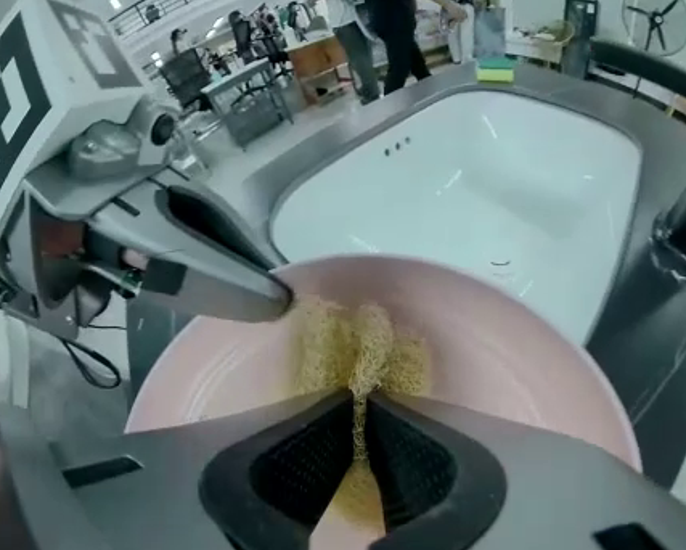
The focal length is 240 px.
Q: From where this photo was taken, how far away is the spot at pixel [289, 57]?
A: 85.9 inches.
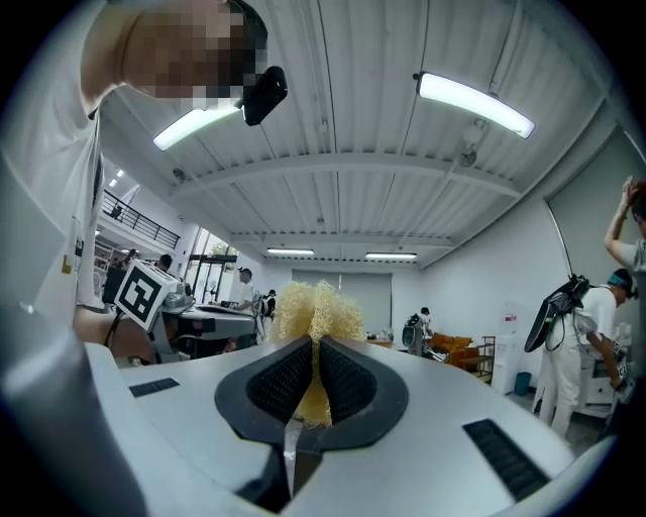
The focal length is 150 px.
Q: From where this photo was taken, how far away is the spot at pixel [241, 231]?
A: 136.3 inches.
